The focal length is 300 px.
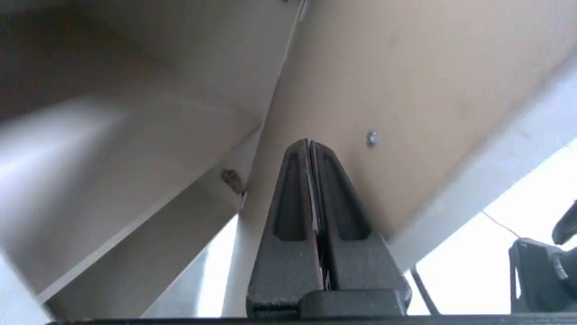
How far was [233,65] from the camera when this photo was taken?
454 mm

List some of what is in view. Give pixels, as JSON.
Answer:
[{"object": "small screw", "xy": [370, 138]}]

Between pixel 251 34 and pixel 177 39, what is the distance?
0.135 meters

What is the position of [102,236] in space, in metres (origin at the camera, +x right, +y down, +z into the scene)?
(-0.177, 0.067, 0.280)

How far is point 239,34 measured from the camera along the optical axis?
421 mm

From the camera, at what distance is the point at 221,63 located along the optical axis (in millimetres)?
460

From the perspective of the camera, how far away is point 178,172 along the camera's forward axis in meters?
0.363

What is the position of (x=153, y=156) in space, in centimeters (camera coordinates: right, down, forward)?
(-16.6, -1.3, 36.5)

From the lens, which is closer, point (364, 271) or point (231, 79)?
point (364, 271)

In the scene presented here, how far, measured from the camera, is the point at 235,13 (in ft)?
1.327

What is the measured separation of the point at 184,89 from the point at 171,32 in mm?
90

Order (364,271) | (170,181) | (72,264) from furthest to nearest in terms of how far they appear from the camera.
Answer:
1. (170,181)
2. (72,264)
3. (364,271)

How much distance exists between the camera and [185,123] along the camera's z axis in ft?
1.393

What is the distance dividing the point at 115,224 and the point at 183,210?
312 millimetres

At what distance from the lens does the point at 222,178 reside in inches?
23.03

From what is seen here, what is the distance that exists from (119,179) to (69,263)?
10.1 centimetres

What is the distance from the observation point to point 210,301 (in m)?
0.653
